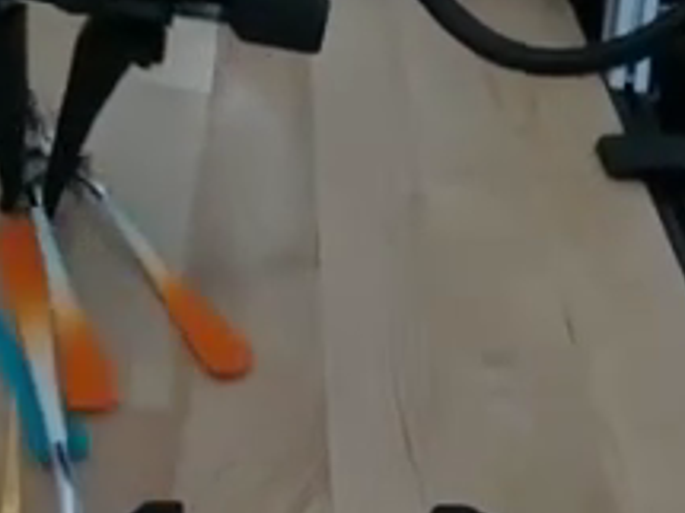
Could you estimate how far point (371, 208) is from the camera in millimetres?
428

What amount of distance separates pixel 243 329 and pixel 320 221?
0.239 ft

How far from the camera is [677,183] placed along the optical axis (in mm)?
485

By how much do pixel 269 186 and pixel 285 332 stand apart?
85mm

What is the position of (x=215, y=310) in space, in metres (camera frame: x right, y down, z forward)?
(-0.046, 0.020, 0.363)

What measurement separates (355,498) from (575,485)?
7.4 centimetres

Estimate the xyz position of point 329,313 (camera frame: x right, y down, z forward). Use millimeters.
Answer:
(-6, 21, 375)

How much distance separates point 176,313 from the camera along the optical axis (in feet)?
1.163

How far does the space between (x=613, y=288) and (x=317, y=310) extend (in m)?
0.125

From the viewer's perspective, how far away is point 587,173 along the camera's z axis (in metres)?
0.484

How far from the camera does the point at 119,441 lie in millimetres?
308

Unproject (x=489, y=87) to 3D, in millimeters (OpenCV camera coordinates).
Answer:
(69, -80, 525)

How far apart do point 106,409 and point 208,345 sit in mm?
44

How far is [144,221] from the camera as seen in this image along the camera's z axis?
0.393 metres

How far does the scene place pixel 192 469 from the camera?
0.307m

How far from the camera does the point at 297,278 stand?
0.385 metres

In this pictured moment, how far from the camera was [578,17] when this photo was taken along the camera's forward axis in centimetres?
60.3

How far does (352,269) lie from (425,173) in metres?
0.079
